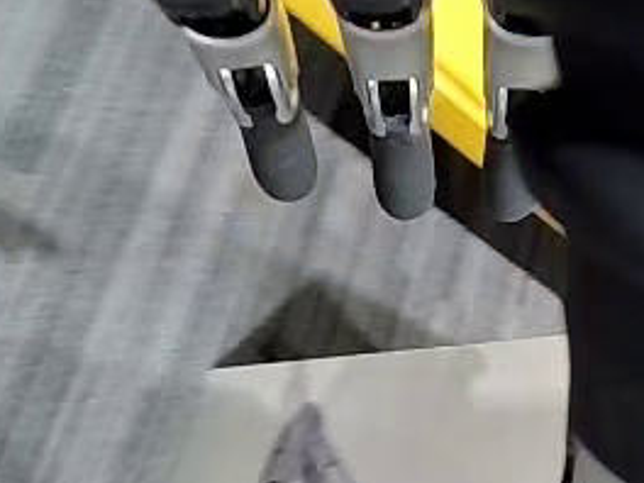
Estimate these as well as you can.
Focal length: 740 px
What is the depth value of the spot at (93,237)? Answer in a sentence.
Along the camera's viewing axis, the spot at (93,237) is 67.2 cm out.
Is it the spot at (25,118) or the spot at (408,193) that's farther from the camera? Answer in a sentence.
From the camera's viewpoint, the farther of the spot at (25,118) and the spot at (408,193) is the spot at (25,118).
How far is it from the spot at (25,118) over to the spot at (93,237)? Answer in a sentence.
The distance separating the spot at (25,118) and the spot at (93,237) is roughly 10.3 cm.
